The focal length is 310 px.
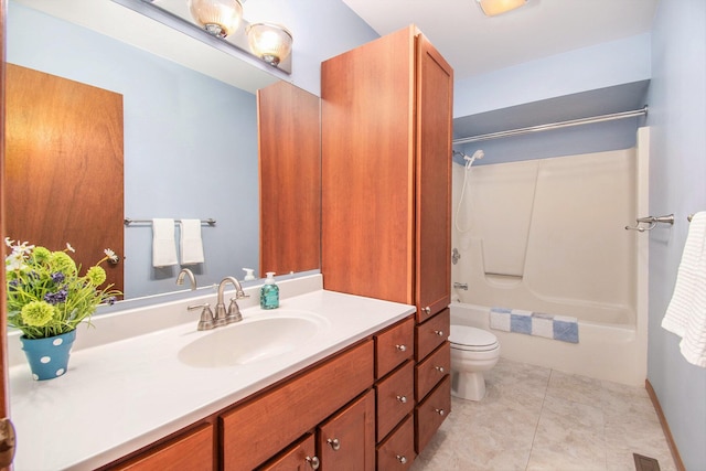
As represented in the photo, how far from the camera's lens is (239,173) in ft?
4.25

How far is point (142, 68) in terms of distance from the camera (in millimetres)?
1007

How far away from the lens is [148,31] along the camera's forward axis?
1.02 m

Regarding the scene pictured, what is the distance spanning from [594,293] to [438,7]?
2679mm

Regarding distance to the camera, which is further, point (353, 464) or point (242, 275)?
point (242, 275)

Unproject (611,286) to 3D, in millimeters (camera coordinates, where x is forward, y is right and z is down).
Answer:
(2697, 2267, 445)

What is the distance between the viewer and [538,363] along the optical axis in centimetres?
246

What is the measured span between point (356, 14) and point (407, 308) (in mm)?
1801

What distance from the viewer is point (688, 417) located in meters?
1.32

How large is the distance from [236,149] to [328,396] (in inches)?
39.5

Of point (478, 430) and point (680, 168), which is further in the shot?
point (478, 430)

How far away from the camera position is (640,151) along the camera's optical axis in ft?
7.13

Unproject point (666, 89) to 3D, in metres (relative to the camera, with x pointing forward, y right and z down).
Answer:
(1.66, 1.70, -0.79)

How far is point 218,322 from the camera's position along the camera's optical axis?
1072mm

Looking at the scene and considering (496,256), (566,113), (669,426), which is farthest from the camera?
(496,256)

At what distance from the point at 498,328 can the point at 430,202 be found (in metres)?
1.71

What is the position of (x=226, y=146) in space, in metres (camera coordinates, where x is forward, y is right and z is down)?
(1.25, -0.51, -0.36)

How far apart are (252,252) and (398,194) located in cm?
69

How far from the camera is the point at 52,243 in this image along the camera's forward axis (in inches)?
33.1

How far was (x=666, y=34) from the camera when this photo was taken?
1640mm

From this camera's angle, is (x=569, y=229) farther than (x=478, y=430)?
Yes

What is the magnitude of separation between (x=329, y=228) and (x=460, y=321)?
1788mm

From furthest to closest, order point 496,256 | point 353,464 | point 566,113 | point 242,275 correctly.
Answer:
1. point 496,256
2. point 566,113
3. point 242,275
4. point 353,464
